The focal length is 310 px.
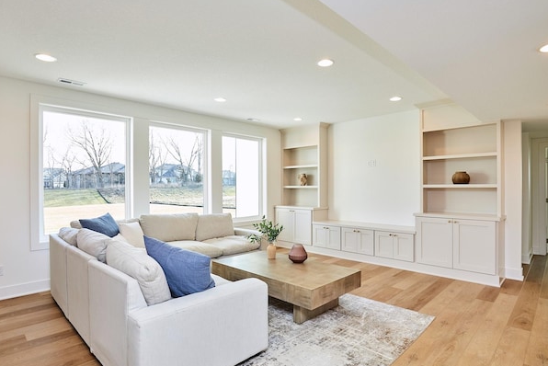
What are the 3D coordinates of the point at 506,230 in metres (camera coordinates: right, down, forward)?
(3.22, 0.66, 4.37)

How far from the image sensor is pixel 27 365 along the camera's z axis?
220 cm

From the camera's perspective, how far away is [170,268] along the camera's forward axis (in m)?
2.03

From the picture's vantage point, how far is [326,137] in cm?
638

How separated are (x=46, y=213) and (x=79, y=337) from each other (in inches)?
83.1

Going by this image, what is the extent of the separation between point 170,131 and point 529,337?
5.14 meters

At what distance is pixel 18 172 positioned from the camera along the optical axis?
144 inches

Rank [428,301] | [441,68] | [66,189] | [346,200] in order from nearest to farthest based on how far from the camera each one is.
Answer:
[441,68]
[428,301]
[66,189]
[346,200]

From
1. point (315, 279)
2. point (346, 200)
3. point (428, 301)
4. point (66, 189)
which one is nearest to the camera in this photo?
point (315, 279)

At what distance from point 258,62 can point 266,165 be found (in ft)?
11.8

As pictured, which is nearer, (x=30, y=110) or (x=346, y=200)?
(x=30, y=110)

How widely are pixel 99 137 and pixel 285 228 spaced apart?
378cm

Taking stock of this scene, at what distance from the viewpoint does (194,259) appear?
203 centimetres

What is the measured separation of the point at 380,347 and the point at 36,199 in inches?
161

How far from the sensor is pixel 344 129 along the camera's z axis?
612cm

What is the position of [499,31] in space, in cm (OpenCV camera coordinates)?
(127, -85, 178)

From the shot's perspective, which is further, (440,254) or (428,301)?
(440,254)

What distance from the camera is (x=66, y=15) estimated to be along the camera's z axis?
2.25 m

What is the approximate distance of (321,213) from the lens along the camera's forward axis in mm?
6218

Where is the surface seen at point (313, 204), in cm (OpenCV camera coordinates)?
(85, 46, 669)

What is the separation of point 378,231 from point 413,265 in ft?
2.32

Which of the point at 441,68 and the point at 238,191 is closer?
the point at 441,68

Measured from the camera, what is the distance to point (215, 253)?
4.12 metres
